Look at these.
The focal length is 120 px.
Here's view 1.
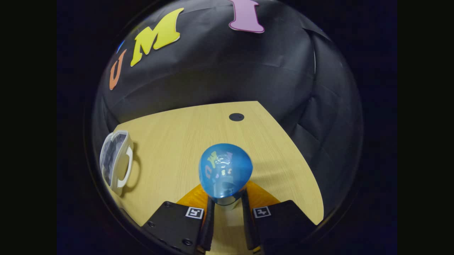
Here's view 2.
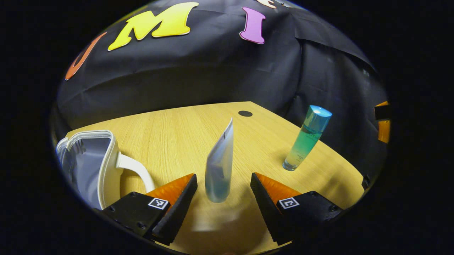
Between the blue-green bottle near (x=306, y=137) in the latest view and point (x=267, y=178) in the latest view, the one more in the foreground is point (x=267, y=178) in the latest view.
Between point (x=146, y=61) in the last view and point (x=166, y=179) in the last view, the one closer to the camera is point (x=166, y=179) in the last view.
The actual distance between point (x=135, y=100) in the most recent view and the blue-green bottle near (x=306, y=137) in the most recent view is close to 52.0 cm.
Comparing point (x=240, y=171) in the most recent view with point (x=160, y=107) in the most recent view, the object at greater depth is point (x=160, y=107) in the most recent view.
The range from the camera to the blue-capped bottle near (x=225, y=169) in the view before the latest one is 7.3 cm.
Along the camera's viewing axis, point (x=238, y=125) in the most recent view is 32.9 cm out.
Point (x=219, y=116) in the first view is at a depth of 41.4 cm.
